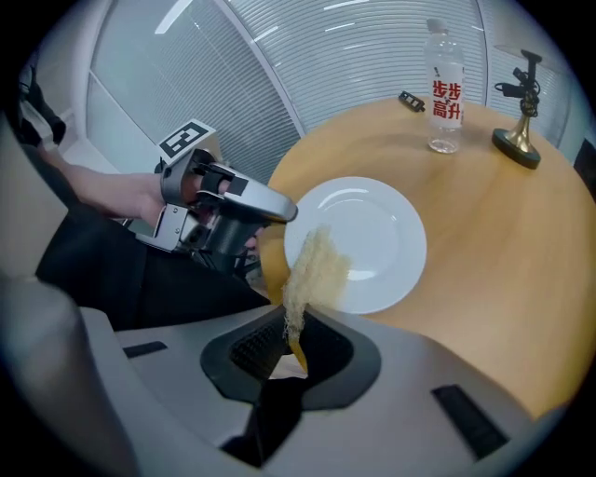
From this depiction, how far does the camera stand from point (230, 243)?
0.16m

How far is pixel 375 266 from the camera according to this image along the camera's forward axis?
13.0 cm

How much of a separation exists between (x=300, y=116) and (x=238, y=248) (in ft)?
2.55

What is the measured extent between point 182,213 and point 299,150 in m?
0.39

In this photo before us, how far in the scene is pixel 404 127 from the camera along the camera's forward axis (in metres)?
0.25

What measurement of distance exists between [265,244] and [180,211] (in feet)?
0.45

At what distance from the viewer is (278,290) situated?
17.5 centimetres

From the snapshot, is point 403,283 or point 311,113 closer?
point 403,283

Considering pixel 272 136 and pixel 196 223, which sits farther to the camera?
pixel 272 136

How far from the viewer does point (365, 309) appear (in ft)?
0.40

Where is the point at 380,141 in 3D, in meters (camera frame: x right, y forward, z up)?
(0.187, 0.255, 0.215)

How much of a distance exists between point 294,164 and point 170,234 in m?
0.33

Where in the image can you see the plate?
(369, 238)

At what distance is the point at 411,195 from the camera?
0.16 m

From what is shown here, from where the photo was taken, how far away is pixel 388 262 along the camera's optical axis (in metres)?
0.13

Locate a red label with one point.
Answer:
(444, 88)

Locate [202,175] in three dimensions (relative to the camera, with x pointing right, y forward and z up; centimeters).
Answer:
(-9.9, 12.4, 6.3)

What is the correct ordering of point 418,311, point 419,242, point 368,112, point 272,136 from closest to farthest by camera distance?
point 418,311 < point 419,242 < point 368,112 < point 272,136

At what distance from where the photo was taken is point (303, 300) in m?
0.10
